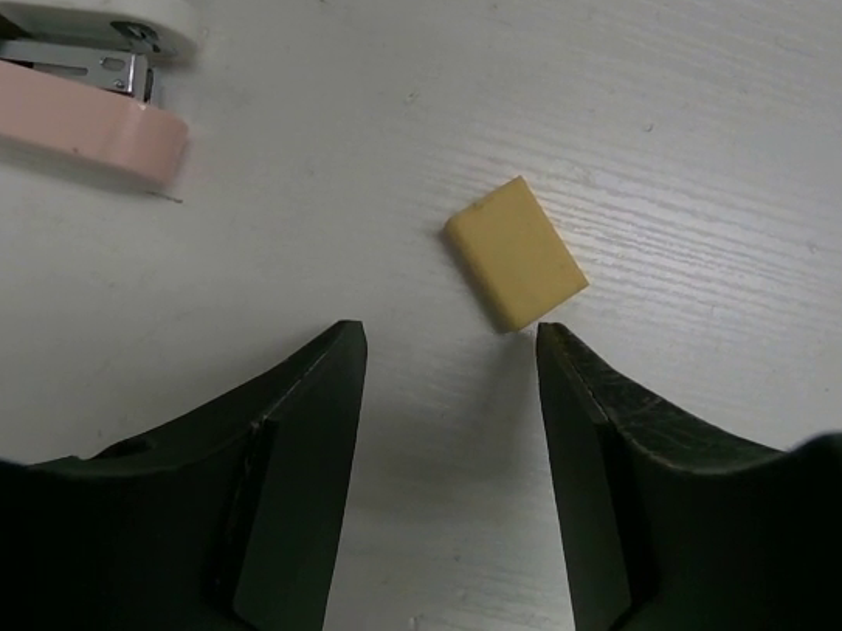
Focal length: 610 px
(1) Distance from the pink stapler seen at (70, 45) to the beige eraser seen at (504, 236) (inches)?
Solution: Approximately 4.4 in.
